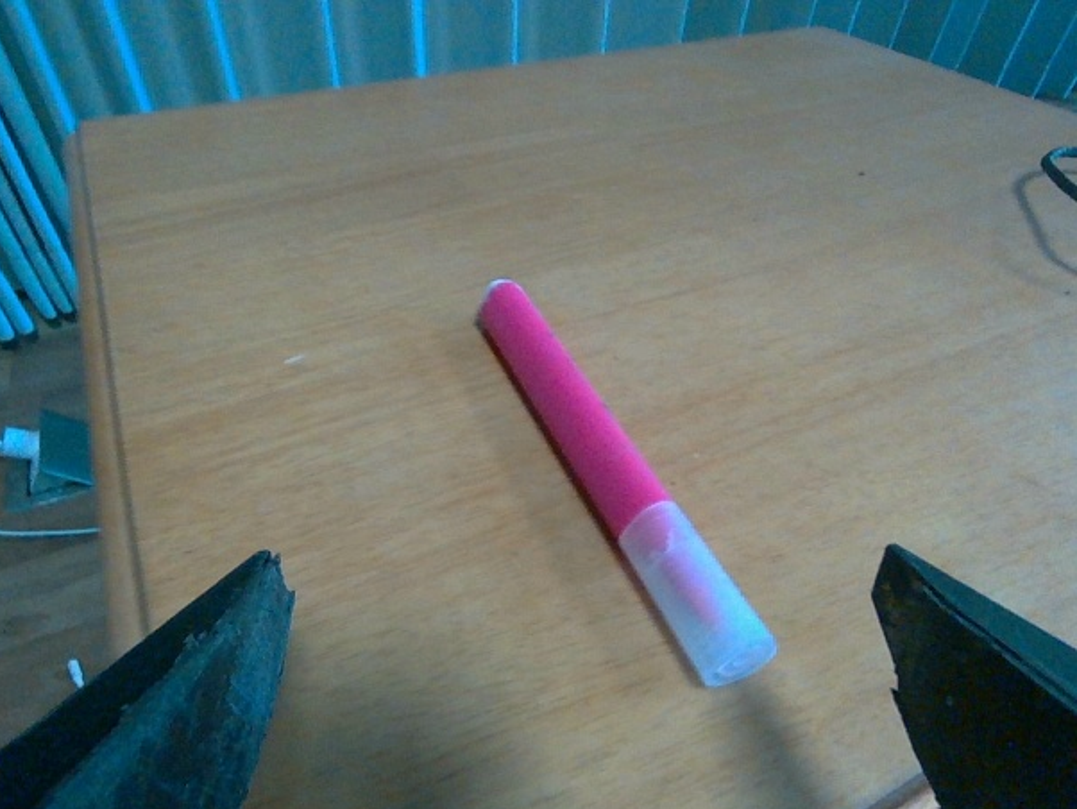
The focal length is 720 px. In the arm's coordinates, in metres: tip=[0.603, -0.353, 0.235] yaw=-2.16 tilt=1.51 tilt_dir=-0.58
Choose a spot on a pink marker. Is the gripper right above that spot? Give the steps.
Pink marker: pixel (721, 634)
Going straight down, the gripper lands at: (553, 764)
Gap right in the picture ≈ 0.032 m
Gap up in the picture ≈ 0.018 m
Picture right, in the arm's axes = (cos(yaw), sin(yaw)) = (cos(-2.16), sin(-2.16)) = (-0.556, -0.831)
Picture up, in the arm's axes = (-sin(yaw), cos(yaw)) = (0.831, -0.556)
Move = gap right × picture right + gap up × picture up = 0.032 × (-0.556, -0.831) + 0.018 × (0.831, -0.556) = (-0.003, -0.037) m
Target = tip + move = (0.603, -0.353) + (-0.003, -0.037) = (0.600, -0.390) m
Distance to move = √((-0.003)² + (-0.037)²) = 0.037 m
Lined up (within 0.02 m)? 0.037 ≥ 0.02, so no
